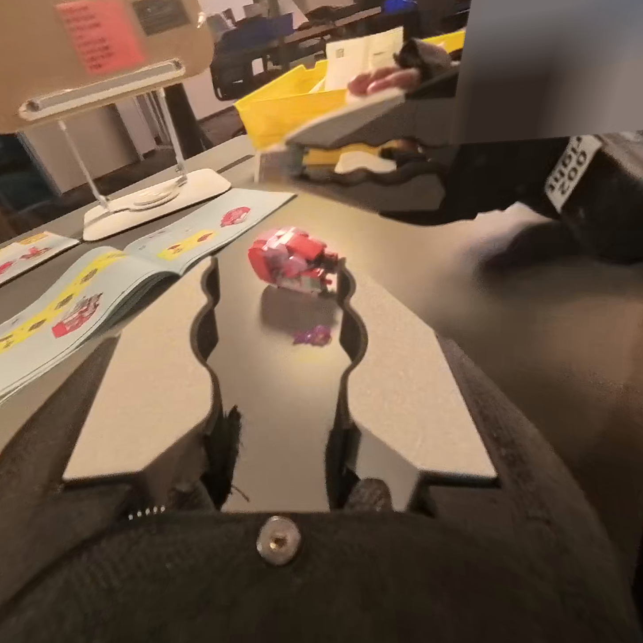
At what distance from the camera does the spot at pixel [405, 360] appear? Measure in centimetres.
9.0 cm

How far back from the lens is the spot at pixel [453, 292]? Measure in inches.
10.6 in

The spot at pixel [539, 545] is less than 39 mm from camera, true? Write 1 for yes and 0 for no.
0

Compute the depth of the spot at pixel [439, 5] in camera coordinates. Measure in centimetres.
185.5 cm

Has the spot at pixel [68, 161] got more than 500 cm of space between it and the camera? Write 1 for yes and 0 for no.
0

